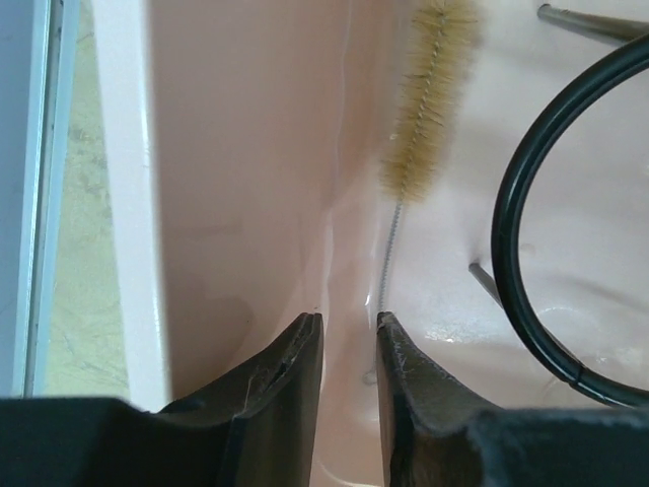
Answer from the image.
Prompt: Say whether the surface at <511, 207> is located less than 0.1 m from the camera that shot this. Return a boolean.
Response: true

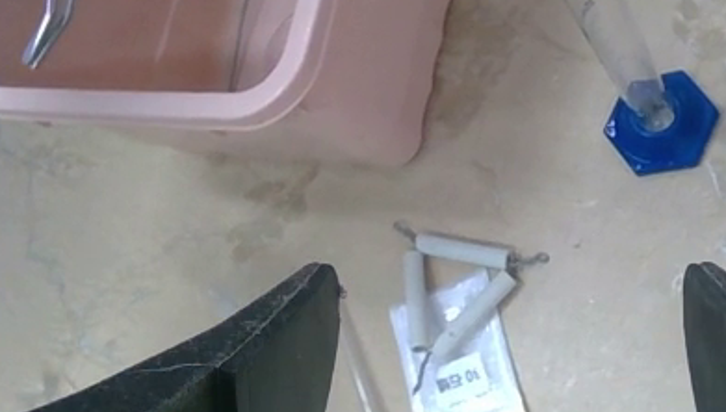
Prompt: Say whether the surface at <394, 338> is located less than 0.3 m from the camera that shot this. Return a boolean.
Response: false

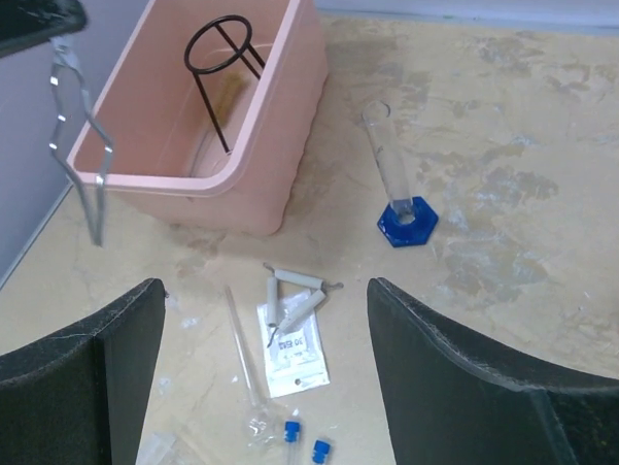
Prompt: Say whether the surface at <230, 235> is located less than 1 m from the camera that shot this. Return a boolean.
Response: true

